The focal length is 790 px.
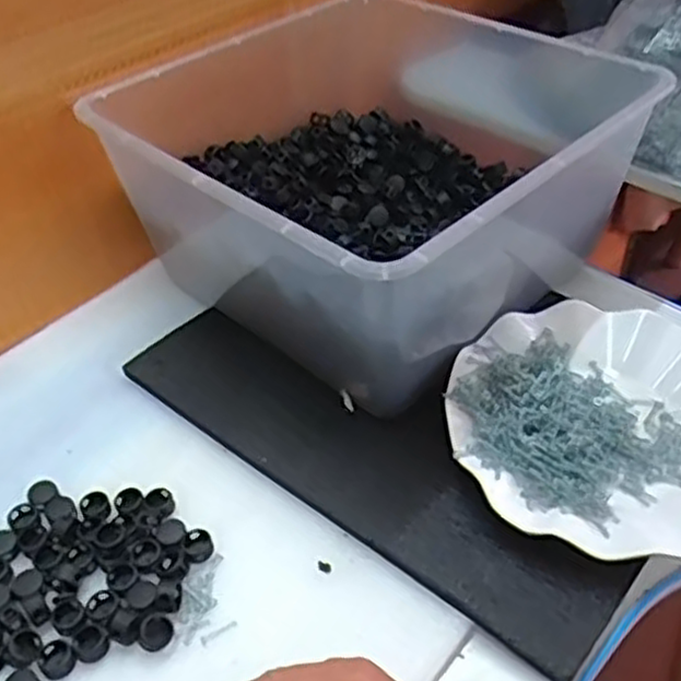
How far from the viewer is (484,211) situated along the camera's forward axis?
0.405 metres

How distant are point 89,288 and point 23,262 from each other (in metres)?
0.056

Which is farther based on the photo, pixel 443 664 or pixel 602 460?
pixel 602 460

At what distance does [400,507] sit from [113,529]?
0.161 metres

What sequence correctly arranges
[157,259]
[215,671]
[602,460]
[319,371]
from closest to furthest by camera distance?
[215,671] → [602,460] → [319,371] → [157,259]

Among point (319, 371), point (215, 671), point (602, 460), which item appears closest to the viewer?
point (215, 671)

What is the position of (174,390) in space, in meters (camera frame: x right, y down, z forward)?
(-0.111, 0.033, 0.530)

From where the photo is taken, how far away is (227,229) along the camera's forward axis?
46.5 centimetres

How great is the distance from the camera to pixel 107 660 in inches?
15.97

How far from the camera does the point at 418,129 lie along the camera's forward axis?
27.11 inches

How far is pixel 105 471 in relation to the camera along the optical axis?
19.33 inches

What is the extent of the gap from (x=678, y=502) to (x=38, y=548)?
358 millimetres

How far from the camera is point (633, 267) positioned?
1.727m

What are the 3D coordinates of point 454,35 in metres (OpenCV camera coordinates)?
(0.094, -0.251, 0.645)

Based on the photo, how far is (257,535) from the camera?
17.78 inches

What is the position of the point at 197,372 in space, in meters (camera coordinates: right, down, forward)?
(-0.097, 0.022, 0.542)

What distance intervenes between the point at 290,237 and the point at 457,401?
0.474 ft

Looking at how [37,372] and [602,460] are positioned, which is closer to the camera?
[602,460]

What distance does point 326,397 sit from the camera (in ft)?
1.675

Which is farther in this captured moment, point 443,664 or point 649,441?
point 649,441

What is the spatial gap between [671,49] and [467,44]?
0.161 meters

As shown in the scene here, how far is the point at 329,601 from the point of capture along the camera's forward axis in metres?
0.425

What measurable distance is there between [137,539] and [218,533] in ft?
0.147
